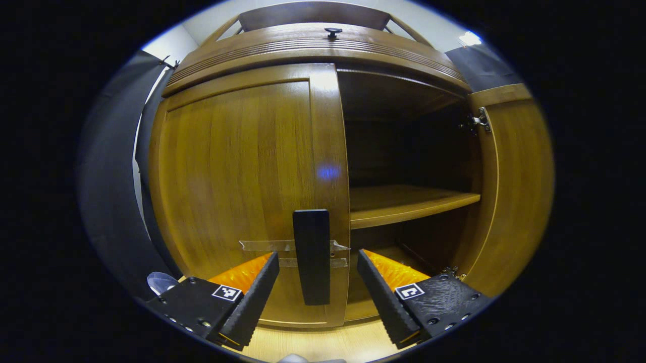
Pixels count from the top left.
Operator: How far does the camera sit from the shelf seen at column 409, row 199?
1. 365 millimeters
2. 95 millimeters
3. 233 millimeters
4. 148 millimeters
Robot: 3
Operator: What's the z-distance of the dark upright handle seen at column 312, row 254 from the camera?
1. 203 millimeters
2. 82 millimeters
3. 129 millimeters
Robot: 3
Operator: I need to know which of point column 400, row 236 and point column 336, row 153 is farther from the camera.
1. point column 336, row 153
2. point column 400, row 236
Robot: 2
Operator: Find the depth of point column 263, row 223.
1. 156 millimeters
2. 73 millimeters
3. 336 millimeters
4. 722 millimeters
Robot: 1
